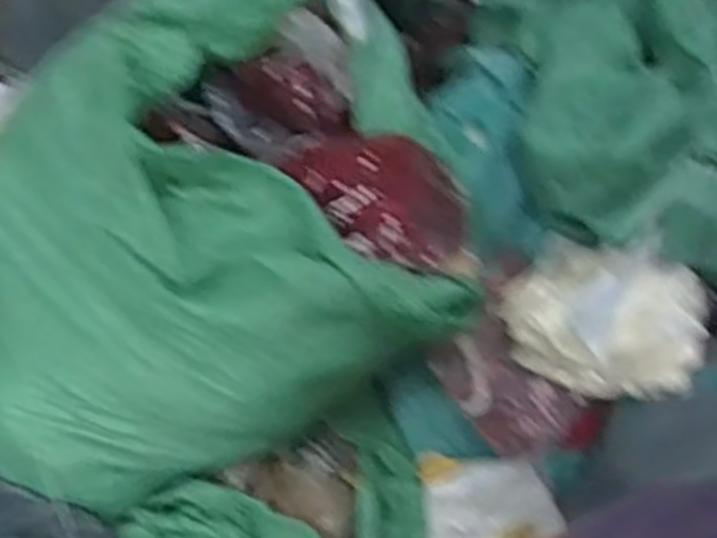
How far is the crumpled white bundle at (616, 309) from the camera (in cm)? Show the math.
Edges: (498, 310), (709, 310)
Physical size ≈ 32.0 cm
Size in pixels = 709 − 498 = 211 px
Focal length ≈ 890 px
Distance = focal length × physical size / size in pixels = 890 × 32.0 / 211 = 135.0 cm
